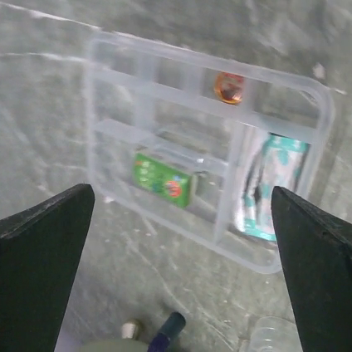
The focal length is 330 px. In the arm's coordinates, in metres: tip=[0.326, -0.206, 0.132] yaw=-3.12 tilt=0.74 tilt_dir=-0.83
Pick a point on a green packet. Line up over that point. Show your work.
Green packet: at (164, 179)
Going straight down, the gripper lands at: (275, 137)
Offset right in the picture ≈ -0.088 m
Offset up in the picture ≈ -0.046 m
Picture right, in the arm's axes = (cos(yaw), sin(yaw)) = (cos(-3.12), sin(-3.12)) = (-1.000, -0.022)
Picture up, in the arm's axes = (-sin(yaw), cos(yaw)) = (0.022, -1.000)
Move = offset right × picture right + offset up × picture up = -0.088 × (-1.000, -0.022) + (-0.046) × (0.022, -1.000) = (0.087, 0.048) m
Target = tip + move = (0.326, -0.206) + (0.087, 0.048) = (0.413, -0.158) m
Distance to move = √(0.087² + 0.048²) = 0.099 m
Already lined up (within 0.02 m)? 0.099 ≥ 0.02, so no
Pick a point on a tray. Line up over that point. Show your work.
Tray: at (120, 61)
Going straight down, the gripper lands at: (275, 137)
Offset right in the picture ≈ -0.147 m
Offset up in the picture ≈ 0.050 m
Picture right, in the arm's axes = (cos(yaw), sin(yaw)) = (cos(-3.12), sin(-3.12)) = (-1.000, -0.022)
Picture up, in the arm's axes = (-sin(yaw), cos(yaw)) = (0.022, -1.000)
Move = offset right × picture right + offset up × picture up = -0.147 × (-1.000, -0.022) + 0.050 × (0.022, -1.000) = (0.148, -0.047) m
Target = tip + move = (0.326, -0.206) + (0.148, -0.047) = (0.474, -0.253) m
Distance to move = √(0.148² + (-0.047)²) = 0.155 m
Already lined up (within 0.02 m)? 0.155 ≥ 0.02, so no
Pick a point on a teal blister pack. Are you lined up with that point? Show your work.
Teal blister pack: at (271, 178)
Going straight down, the gripper lands at: (275, 137)
Offset right in the picture ≈ 0.001 m
Offset up in the picture ≈ -0.029 m
Picture right, in the arm's axes = (cos(yaw), sin(yaw)) = (cos(-3.12), sin(-3.12)) = (-1.000, -0.022)
Picture up, in the arm's axes = (-sin(yaw), cos(yaw)) = (0.022, -1.000)
Move = offset right × picture right + offset up × picture up = 0.001 × (-1.000, -0.022) + (-0.029) × (0.022, -1.000) = (-0.002, 0.029) m
Target = tip + move = (0.326, -0.206) + (-0.002, 0.029) = (0.324, -0.177) m
Distance to move = √((-0.002)² + 0.029²) = 0.029 m
Lined up (within 0.02 m)? 0.029 ≥ 0.02, so no
